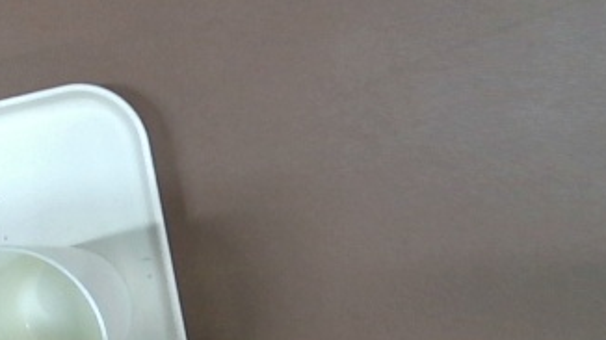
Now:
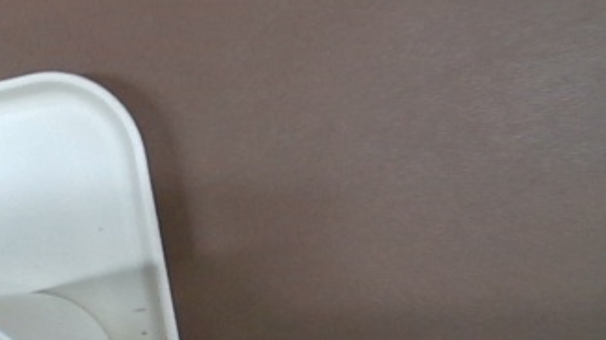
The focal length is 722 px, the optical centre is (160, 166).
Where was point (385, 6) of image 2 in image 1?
[325, 33]
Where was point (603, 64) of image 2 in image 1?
[481, 75]
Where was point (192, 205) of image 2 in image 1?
[184, 181]
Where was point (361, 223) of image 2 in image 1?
[308, 193]
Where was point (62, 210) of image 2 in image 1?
[87, 186]
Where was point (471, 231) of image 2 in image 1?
[387, 197]
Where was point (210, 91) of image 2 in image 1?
[197, 97]
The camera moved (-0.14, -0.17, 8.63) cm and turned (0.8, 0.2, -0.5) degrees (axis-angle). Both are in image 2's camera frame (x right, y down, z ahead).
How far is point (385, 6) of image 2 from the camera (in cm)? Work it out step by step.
In image 1: (325, 33)
Lens distortion: small
Without the rotation = (325, 33) rotated by (-0.8, -0.2, 0.5) degrees = (323, 45)
Disparity in x = 323 - 385 = -62 px
Pixels from centre = 323 - 160 = 163 px
Depth = (focal length · move right - pixels from centre · move ahead) / disparity = (722 · (-0.14) - 163 · 8.63) / (-62) = (-101.08 - 1406.69) / (-62) = -1507.77 / (-62) = 24.3 cm
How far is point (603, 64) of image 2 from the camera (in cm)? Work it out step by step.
In image 1: (481, 75)
Lens distortion: small
Without the rotation = (481, 75) rotated by (-0.8, -0.2, 0.5) degrees = (478, 88)
Disparity in x = 478 - 603 = -125 px
Pixels from centre = 478 - 160 = 318 px
Depth = (focal length · move right - pixels from centre · move ahead) / disparity = (722 · (-0.14) - 318 · 8.63) / (-125) = (-101.08 - 2744.34) / (-125) = -2845.42 / (-125) = 22.8 cm
